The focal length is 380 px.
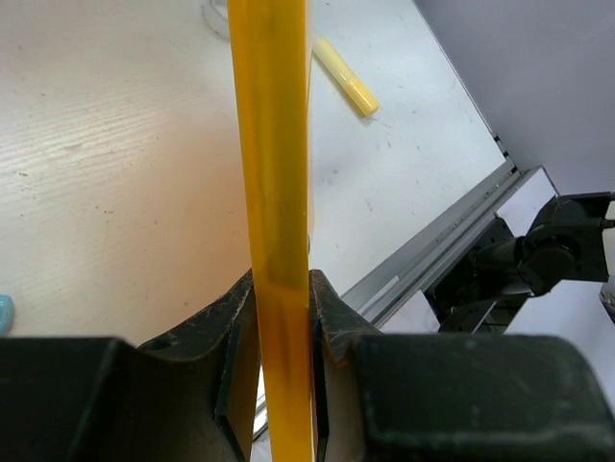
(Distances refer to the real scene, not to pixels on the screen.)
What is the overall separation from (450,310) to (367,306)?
4.53 inches

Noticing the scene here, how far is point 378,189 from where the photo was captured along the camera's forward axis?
0.42 metres

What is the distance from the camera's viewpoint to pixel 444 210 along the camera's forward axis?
0.47 m

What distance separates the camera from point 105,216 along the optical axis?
0.27m

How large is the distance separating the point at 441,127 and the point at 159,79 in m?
0.37

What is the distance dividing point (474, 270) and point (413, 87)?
258mm

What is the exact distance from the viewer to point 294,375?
102 millimetres

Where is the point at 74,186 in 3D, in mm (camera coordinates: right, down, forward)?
(-160, -34, 265)

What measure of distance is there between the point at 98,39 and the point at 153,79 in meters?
0.05

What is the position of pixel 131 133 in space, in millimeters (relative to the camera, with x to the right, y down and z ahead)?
(-134, -80, 296)

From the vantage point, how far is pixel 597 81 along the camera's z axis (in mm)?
529

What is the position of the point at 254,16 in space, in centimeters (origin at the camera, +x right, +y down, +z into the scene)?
(-0.9, -4.1, 7.0)

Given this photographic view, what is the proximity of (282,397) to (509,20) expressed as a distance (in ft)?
2.20

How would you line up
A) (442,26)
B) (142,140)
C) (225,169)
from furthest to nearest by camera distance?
(442,26) → (225,169) → (142,140)

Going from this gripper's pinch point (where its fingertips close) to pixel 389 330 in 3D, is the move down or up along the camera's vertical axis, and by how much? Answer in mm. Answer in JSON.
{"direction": "down", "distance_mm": 77}

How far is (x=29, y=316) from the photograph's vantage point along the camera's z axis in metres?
0.23

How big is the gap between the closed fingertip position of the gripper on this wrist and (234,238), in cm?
17.4

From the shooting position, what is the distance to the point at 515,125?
62.2cm

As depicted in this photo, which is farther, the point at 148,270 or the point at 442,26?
the point at 442,26

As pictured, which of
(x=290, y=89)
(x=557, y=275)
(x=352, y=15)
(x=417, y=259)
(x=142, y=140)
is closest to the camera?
(x=290, y=89)

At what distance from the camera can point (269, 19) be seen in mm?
70

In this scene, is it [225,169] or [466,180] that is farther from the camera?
[466,180]

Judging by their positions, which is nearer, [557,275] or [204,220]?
[204,220]

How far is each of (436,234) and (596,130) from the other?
32.9 cm

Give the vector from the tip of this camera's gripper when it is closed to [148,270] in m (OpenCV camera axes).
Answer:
(-0.105, 0.010, 0.124)

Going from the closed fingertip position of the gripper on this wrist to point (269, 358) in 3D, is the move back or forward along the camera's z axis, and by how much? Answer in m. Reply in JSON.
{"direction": "back", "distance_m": 0.048}

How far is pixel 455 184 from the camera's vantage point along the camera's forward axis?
0.50 meters
